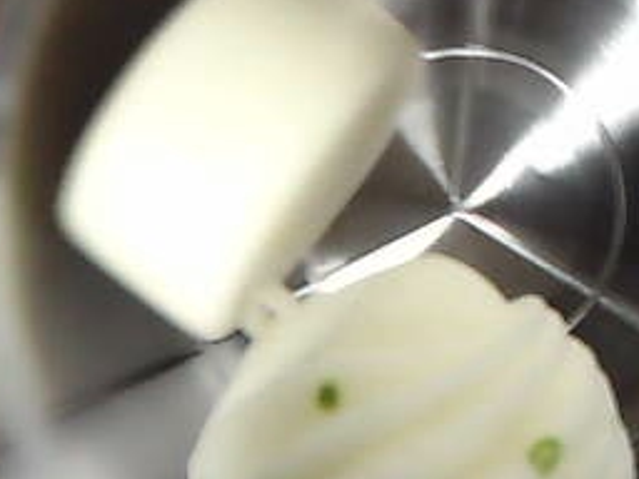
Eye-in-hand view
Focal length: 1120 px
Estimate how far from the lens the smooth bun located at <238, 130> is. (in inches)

6.6in

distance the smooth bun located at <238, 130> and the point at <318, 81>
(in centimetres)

1.4cm

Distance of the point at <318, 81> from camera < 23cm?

yes

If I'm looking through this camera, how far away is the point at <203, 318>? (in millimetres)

184mm

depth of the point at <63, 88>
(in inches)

6.9in

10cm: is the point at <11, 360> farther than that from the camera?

yes

